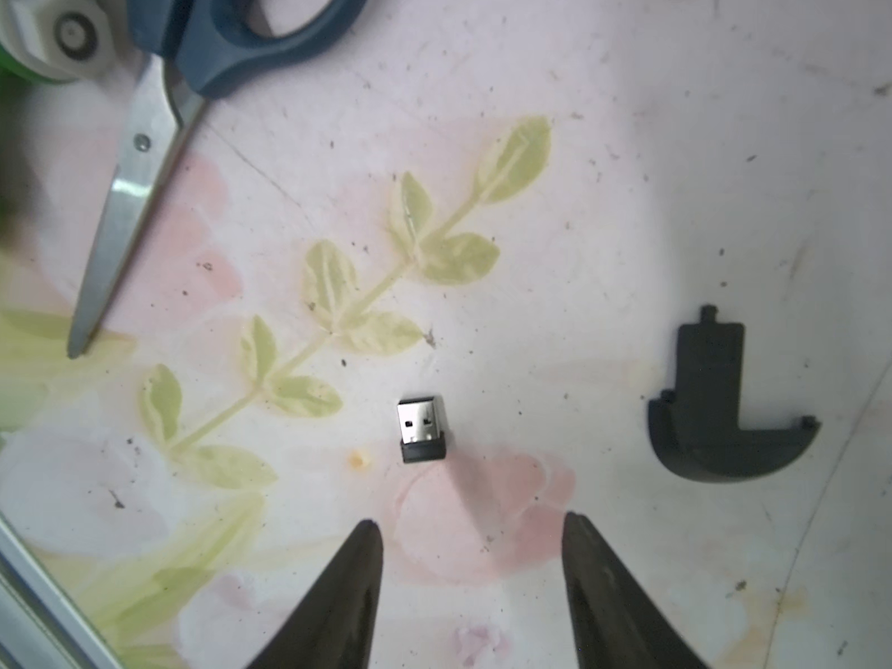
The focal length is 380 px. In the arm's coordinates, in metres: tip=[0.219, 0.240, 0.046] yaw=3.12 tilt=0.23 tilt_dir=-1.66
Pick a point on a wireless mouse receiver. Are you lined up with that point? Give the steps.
Wireless mouse receiver: at (422, 427)
Spot straight below the gripper: (469, 456)
Offset right in the image ≈ -0.015 m
Offset up in the image ≈ 0.012 m
Image right, in the arm's axes = (cos(yaw), sin(yaw)) = (cos(3.12), sin(3.12)) = (-1.000, 0.022)
Image up, in the arm's axes = (-sin(yaw), cos(yaw)) = (-0.022, -1.000)
Move = offset right × image right + offset up × image up = -0.015 × (-1.000, 0.022) + 0.012 × (-0.022, -1.000) = (0.015, -0.012) m
Target = tip + move = (0.219, 0.240) + (0.015, -0.012) = (0.234, 0.228) m
Length of the move = √(0.015² + (-0.012)²) = 0.019 m
Lined up (within 0.02 m)? 0.019 < 0.02, so yes
